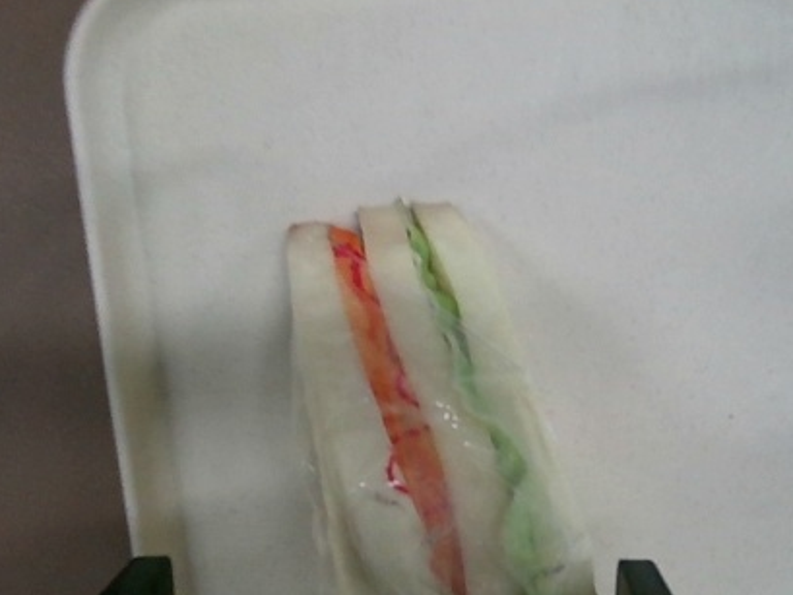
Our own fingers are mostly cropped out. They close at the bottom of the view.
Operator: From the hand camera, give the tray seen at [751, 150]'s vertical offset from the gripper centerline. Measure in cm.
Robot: up 9.4 cm
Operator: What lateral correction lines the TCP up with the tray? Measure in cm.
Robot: right 9.6 cm
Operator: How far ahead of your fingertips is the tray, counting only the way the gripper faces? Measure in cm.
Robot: about 6.6 cm
